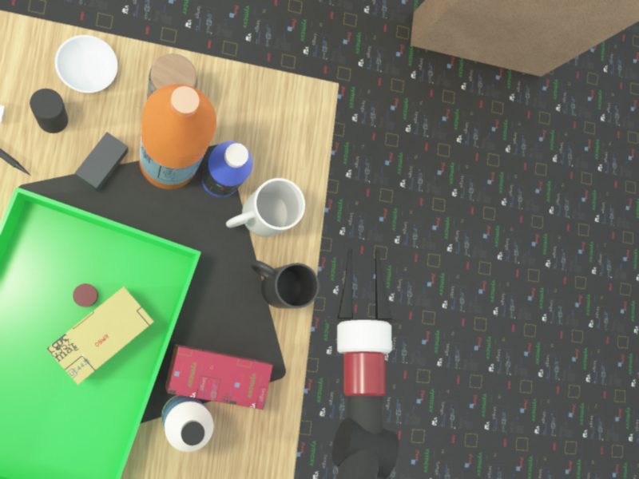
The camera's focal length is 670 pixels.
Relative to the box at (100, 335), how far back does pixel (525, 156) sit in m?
Behind the box at (100, 335), at a greater camera distance, sits pixel (525, 156), by 1.373 meters.
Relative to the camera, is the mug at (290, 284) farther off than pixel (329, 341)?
No
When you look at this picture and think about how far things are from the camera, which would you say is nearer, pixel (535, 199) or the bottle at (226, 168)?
Depth-wise, of pixel (535, 199) and the bottle at (226, 168), the nearer is the bottle at (226, 168).
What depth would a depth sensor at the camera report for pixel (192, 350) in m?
By my estimate, pixel (192, 350) is 0.933 meters from the camera.
